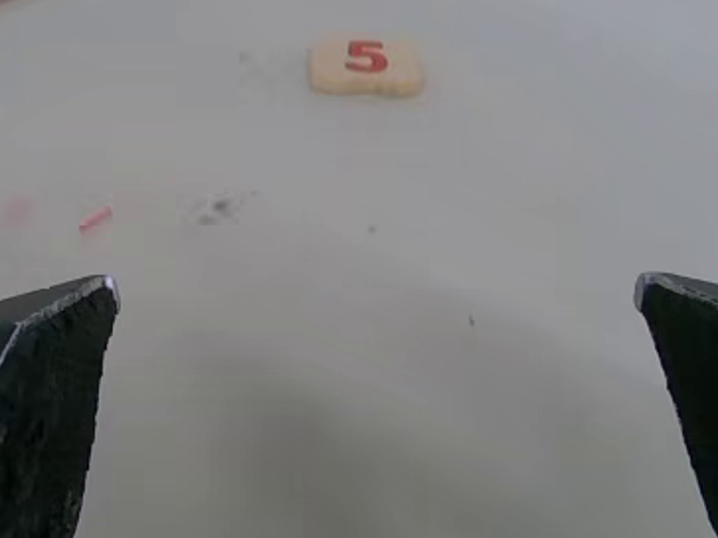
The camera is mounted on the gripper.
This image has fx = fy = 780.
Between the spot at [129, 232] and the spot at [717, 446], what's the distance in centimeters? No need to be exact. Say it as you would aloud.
fourteen centimetres
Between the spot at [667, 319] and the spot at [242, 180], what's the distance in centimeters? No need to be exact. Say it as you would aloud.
thirteen centimetres
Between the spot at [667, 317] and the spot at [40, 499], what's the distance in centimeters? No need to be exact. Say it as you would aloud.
seven centimetres
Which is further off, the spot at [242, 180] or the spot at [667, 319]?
the spot at [242, 180]
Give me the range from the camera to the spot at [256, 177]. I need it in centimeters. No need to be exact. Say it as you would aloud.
twenty centimetres
